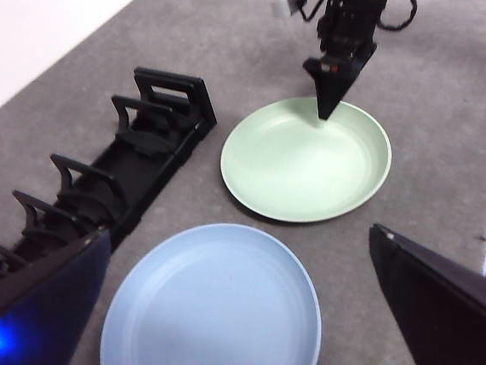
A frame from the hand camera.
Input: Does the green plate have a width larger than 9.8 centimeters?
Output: Yes.
